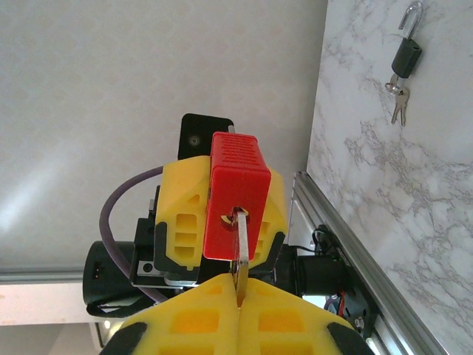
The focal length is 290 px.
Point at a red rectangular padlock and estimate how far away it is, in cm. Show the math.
Pixel: (240, 175)
Edge pixels: (210, 195), (266, 199)
Apparent span = √((266 − 210)² + (199 − 195)²) = 56 px
True span ≈ 2.1 cm
Depth = focal length × true span / apparent span = 290 × 2.1 / 56 = 10.9 cm
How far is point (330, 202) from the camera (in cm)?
50.8
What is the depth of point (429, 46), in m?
0.269
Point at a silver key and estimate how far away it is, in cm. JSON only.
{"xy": [403, 96], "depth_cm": 30.4}
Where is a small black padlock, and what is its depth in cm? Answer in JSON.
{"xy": [409, 51], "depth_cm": 27.9}
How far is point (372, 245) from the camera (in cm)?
36.9
